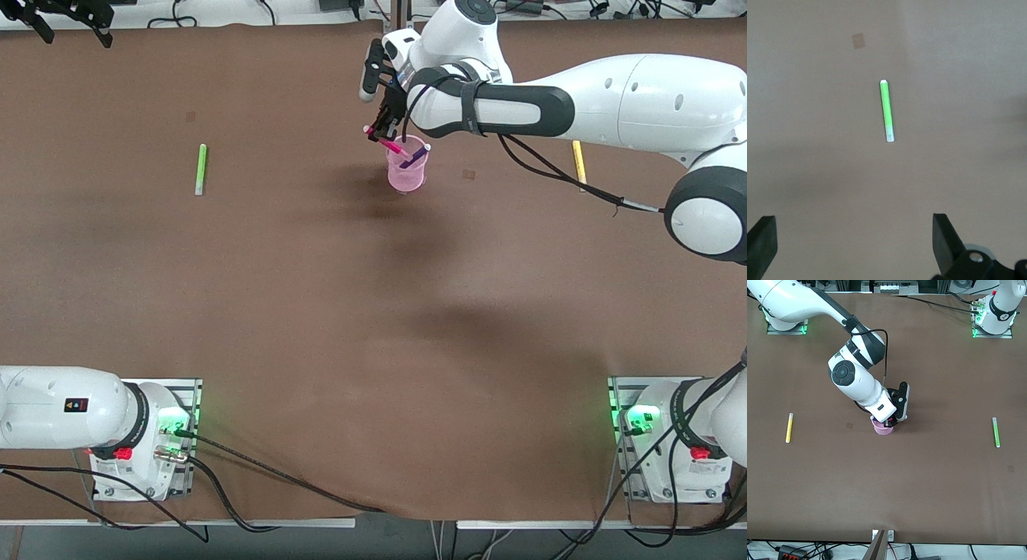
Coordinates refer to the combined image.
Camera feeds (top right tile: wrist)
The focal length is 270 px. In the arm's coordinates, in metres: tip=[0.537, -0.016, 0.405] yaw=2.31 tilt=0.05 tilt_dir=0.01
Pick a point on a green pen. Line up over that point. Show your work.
Green pen: at (887, 110)
Spot straight below the gripper: (873, 124)
Gap right in the image: about 0.029 m
Gap up in the image: about 0.032 m
Image right, in the arm's axes = (cos(yaw), sin(yaw)) = (cos(2.31), sin(2.31)) = (-0.674, 0.739)
Image up, in the arm's axes = (-sin(yaw), cos(yaw)) = (-0.739, -0.674)
Move = gap right * image right + gap up * image up = 0.029 * (-0.674, 0.739) + 0.032 * (-0.739, -0.674) = (-0.043, 0.000) m
Target = tip + move = (0.537, -0.016) + (-0.043, 0.000) = (0.494, -0.016) m
Length of the move = sqrt((-0.043)^2 + 0.000^2) = 0.043 m
Already lined up (within 0.02 m)? 0.043 >= 0.02, so no
